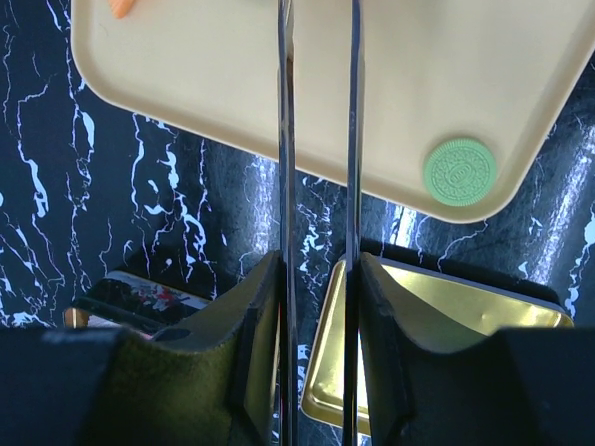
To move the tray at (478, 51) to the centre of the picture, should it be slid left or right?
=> left
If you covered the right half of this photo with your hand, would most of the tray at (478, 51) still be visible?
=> no
